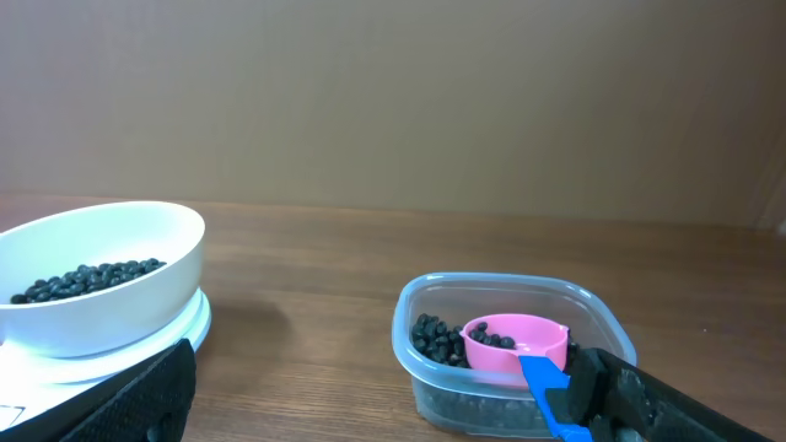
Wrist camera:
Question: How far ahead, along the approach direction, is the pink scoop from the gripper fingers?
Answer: about 177 millimeters

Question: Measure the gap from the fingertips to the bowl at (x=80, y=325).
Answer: about 265 millimeters

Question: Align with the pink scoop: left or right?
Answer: right

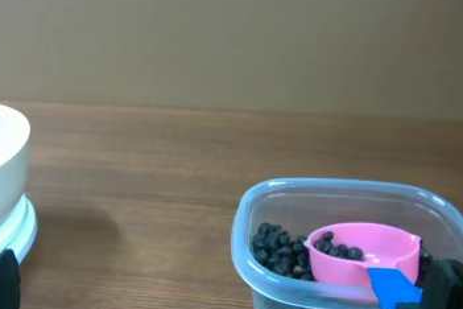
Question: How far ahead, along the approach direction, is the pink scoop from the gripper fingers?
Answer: about 176 millimeters

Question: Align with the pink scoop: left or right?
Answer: right

